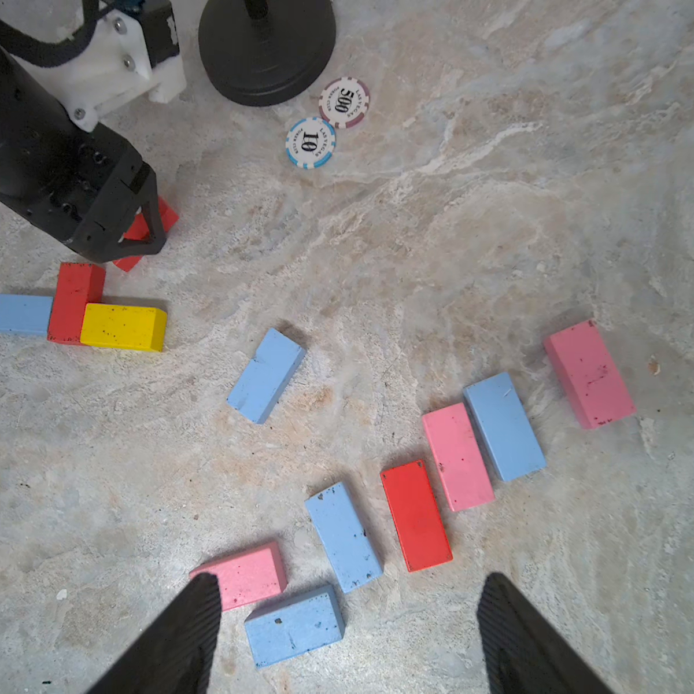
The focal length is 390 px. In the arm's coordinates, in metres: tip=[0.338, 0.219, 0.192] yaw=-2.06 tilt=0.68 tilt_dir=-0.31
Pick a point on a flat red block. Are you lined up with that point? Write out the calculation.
Flat red block: pixel (415, 516)
Going straight down, the gripper lands at: (384, 501)
Error right in the image ≈ 0.020 m
Error up in the image ≈ -0.008 m
Image right, in the arm's axes = (cos(yaw), sin(yaw)) = (cos(-2.06), sin(-2.06)) = (-0.470, -0.883)
Image up, in the arm's axes = (-sin(yaw), cos(yaw)) = (0.883, -0.470)
Move = error right × image right + error up × image up = 0.020 × (-0.470, -0.883) + (-0.008) × (0.883, -0.470) = (-0.016, -0.014) m
New position = tip + move = (0.338, 0.219) + (-0.016, -0.014) = (0.322, 0.205) m
Length of the move = √((-0.016)² + (-0.014)²) = 0.021 m
Lined up (within 0.02 m)? 0.021 ≥ 0.02, so no
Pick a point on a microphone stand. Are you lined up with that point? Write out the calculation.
Microphone stand: pixel (267, 51)
Going straight down, the gripper lands at: (384, 501)
Error right in the image ≈ -0.086 m
Error up in the image ≈ 0.318 m
Image right, in the arm's axes = (cos(yaw), sin(yaw)) = (cos(-2.06), sin(-2.06)) = (-0.470, -0.883)
Image up, in the arm's axes = (-sin(yaw), cos(yaw)) = (0.883, -0.470)
Move = error right × image right + error up × image up = -0.086 × (-0.470, -0.883) + 0.318 × (0.883, -0.470) = (0.321, -0.074) m
New position = tip + move = (0.338, 0.219) + (0.321, -0.074) = (0.659, 0.145) m
Length of the move = √(0.321² + (-0.074)²) = 0.329 m
Lined up (within 0.02 m)? 0.329 ≥ 0.02, so no
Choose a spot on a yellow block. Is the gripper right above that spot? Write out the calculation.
Yellow block: pixel (122, 327)
Going straight down, the gripper lands at: (384, 501)
Error right in the image ≈ -0.197 m
Error up in the image ≈ 0.115 m
Image right, in the arm's axes = (cos(yaw), sin(yaw)) = (cos(-2.06), sin(-2.06)) = (-0.470, -0.883)
Image up, in the arm's axes = (-sin(yaw), cos(yaw)) = (0.883, -0.470)
Move = error right × image right + error up × image up = -0.197 × (-0.470, -0.883) + 0.115 × (0.883, -0.470) = (0.194, 0.120) m
New position = tip + move = (0.338, 0.219) + (0.194, 0.120) = (0.532, 0.339) m
Length of the move = √(0.194² + 0.120²) = 0.228 m
Lined up (within 0.02 m)? 0.228 ≥ 0.02, so no
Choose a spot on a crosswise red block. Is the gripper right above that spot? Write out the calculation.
Crosswise red block: pixel (74, 301)
Going straight down, the gripper lands at: (384, 501)
Error right in the image ≈ -0.241 m
Error up in the image ≈ 0.137 m
Image right, in the arm's axes = (cos(yaw), sin(yaw)) = (cos(-2.06), sin(-2.06)) = (-0.470, -0.883)
Image up, in the arm's axes = (-sin(yaw), cos(yaw)) = (0.883, -0.470)
Move = error right × image right + error up × image up = -0.241 × (-0.470, -0.883) + 0.137 × (0.883, -0.470) = (0.234, 0.148) m
New position = tip + move = (0.338, 0.219) + (0.234, 0.148) = (0.572, 0.367) m
Length of the move = √(0.234² + 0.148²) = 0.277 m
Lined up (within 0.02 m)? 0.277 ≥ 0.02, so no
